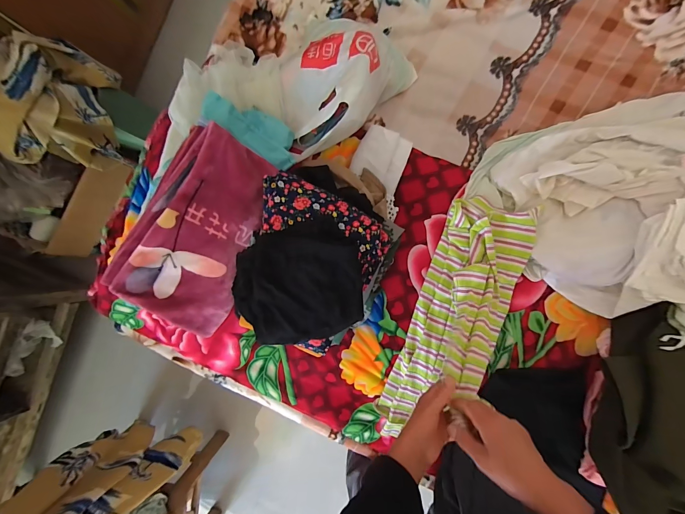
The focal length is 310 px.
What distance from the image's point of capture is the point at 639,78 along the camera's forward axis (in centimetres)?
64.8

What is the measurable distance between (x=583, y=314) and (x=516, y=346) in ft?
0.487

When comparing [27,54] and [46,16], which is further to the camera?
[46,16]

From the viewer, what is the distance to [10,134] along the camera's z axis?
2.467 feet

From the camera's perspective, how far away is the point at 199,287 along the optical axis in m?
0.547

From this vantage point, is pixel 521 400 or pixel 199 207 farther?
pixel 521 400

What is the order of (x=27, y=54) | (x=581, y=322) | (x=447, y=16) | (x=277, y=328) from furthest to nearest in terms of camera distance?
(x=27, y=54), (x=447, y=16), (x=581, y=322), (x=277, y=328)

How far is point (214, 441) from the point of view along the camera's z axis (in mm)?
1147

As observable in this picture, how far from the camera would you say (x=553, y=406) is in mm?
623

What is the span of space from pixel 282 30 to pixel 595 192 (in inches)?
29.47

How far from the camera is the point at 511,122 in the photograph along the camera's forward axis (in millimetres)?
679

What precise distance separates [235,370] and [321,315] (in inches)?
13.32

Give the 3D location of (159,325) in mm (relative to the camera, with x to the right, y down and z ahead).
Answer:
(-400, 151, 668)

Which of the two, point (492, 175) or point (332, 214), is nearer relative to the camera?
point (332, 214)

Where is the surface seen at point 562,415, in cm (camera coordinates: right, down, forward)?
(43.9, 31.6, 61.1)

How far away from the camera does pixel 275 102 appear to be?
0.587 meters

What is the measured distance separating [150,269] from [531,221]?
2.264 ft

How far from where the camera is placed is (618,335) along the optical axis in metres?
0.565

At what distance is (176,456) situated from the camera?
951 millimetres

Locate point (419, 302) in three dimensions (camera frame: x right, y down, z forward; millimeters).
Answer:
(154, 91, 611)

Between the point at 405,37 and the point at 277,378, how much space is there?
2.666 ft

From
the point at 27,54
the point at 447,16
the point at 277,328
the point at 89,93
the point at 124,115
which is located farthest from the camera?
the point at 124,115

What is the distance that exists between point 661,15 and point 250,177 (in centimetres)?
91.5
